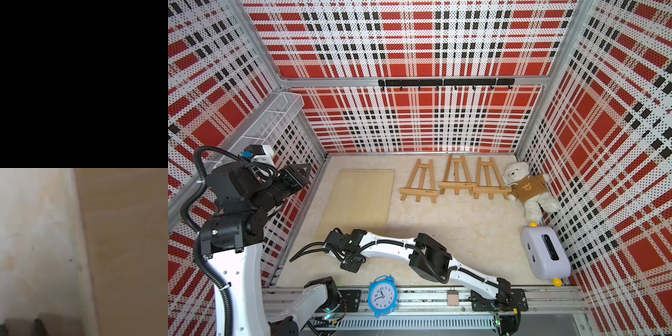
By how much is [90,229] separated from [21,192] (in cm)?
3.2

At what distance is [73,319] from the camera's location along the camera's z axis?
0.10 meters

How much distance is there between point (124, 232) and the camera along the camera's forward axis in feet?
0.32

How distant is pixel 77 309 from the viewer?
103 millimetres

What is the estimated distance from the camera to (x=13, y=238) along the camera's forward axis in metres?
0.09

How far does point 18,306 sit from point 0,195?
0.05 m

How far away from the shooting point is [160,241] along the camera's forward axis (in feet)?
0.33

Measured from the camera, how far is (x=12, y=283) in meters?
0.10

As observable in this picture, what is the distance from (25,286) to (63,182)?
0.146 ft

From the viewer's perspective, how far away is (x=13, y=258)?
3.62 inches

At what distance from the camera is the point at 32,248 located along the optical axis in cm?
9.3

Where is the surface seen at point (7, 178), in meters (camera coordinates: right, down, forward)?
(-0.030, -0.028, 0.083)

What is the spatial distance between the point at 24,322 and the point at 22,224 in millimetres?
41

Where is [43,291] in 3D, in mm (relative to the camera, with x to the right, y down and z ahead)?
(-18, 16, 99)

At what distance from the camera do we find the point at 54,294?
0.10 metres

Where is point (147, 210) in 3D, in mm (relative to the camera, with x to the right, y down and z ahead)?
(23, -16, 97)
